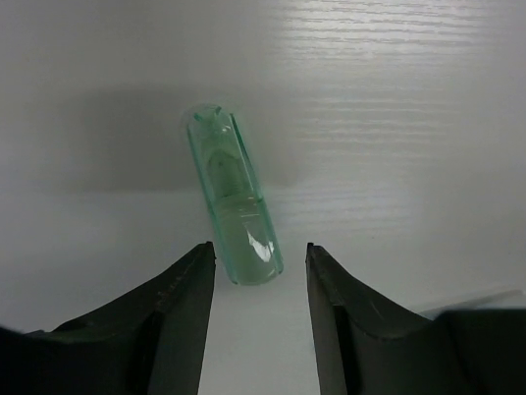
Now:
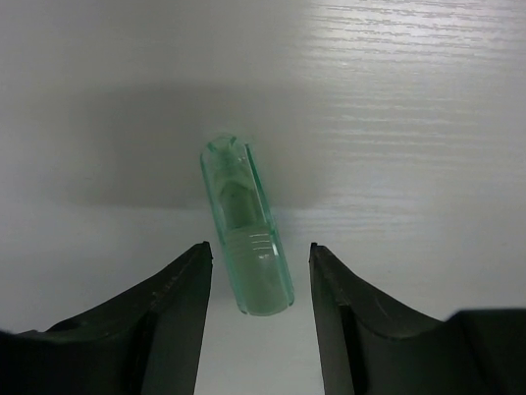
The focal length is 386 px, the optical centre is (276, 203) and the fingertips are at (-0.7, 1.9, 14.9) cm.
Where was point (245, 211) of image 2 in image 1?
[232, 179]
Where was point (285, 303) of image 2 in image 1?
[274, 271]
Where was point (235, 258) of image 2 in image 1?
[224, 228]
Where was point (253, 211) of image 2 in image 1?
[240, 180]
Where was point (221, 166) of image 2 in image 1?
[207, 135]
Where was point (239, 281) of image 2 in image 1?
[229, 251]
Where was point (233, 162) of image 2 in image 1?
[218, 131]
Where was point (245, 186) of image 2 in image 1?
[232, 155]
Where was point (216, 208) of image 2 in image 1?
[204, 178]
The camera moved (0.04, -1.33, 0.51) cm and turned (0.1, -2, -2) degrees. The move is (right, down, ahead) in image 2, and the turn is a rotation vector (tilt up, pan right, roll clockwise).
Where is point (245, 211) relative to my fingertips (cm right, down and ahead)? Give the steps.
Same point in image 1: (232, 179)
Lens distortion: small
Without the rotation = (232, 179) rotated by (-0.1, 2, 2) degrees = (246, 178)
Shift in y = 178 − 211 = -33 px
Pixels from centre = 178 − 203 = -25 px
Depth = (focal length × move down − pixels from centre × move ahead) ÷ shift = (386 × (-1.33) − (-25) × 0.51) ÷ (-33) = (-513.38 − (-12.75)) ÷ (-33) = -500.63 ÷ (-33) = 15.2 cm
Right of the camera = (x − centre x) × depth ÷ focal length = (245 − 276) × 15.2 ÷ 386 = -1.2 cm
Down from the camera = (y − centre y) × depth ÷ focal length = (211 − 203) × 15.2 ÷ 386 = 0.3 cm
From the fingertips = (right, down, depth) − fingertips = (-1.2, 0.3, 15.2) − (-0.7, 1.9, 14.9) = (-0.5, -1.6, 0.3) cm
Between the fingers? maybe
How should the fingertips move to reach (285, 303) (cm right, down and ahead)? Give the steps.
Same point in image 1: (274, 271)
Lens distortion: small
Without the rotation = (274, 271) rotated by (-0.1, 2, 2) degrees = (285, 272)
Shift in y = 272 − 303 = -31 px
Pixels from centre = 272 − 203 = 69 px
Depth = (focal length × move down − pixels from centre × move ahead) ÷ shift = (386 × (-1.33) − 69 × 0.51) ÷ (-31) = (-513.38 − 35.19) ÷ (-31) = -548.57 ÷ (-31) = 17.7 cm
Right of the camera = (x − centre x) × depth ÷ focal length = (285 − 276) × 17.7 ÷ 386 = 0.4 cm
Down from the camera = (y − centre y) × depth ÷ focal length = (303 − 203) × 17.7 ÷ 386 = 4.6 cm
From the fingertips = (right, down, depth) − fingertips = (0.4, 4.6, 17.7) − (-0.7, 1.9, 14.9) = (1.1, 2.7, 2.8) cm
Between the fingers? no
